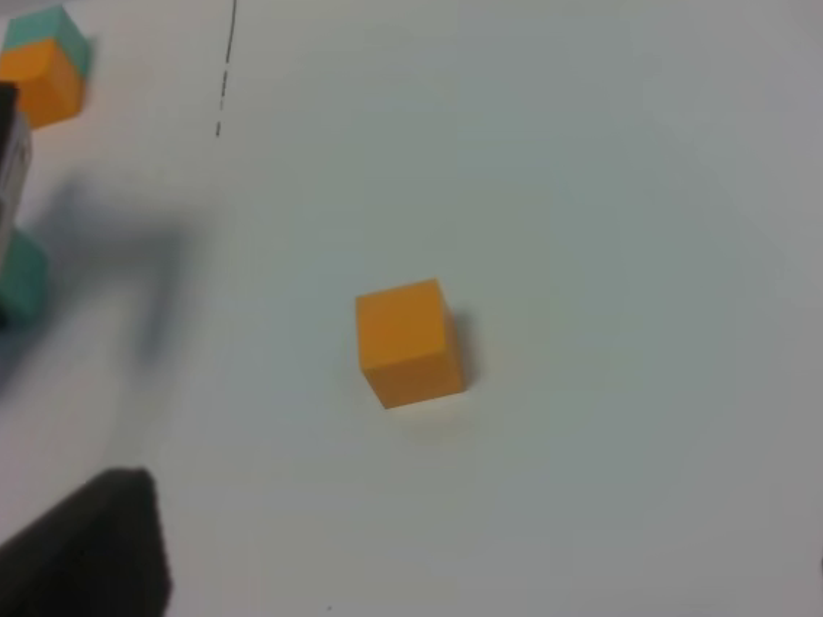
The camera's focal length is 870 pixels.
Operator: How far is it from the fingertips to the orange cube located at x=407, y=343?
Robot: About 26.3 centimetres from the orange cube located at x=407, y=343.
Operator: The teal cube located at x=19, y=292, relative to the gripper: left side or right side?
Robot: I'm going with left.
Operator: Ignoring left-right and up-down, how far ahead of the fingers along the gripper's axis is the teal cube located at x=19, y=292?
Robot: 34.9 centimetres ahead.
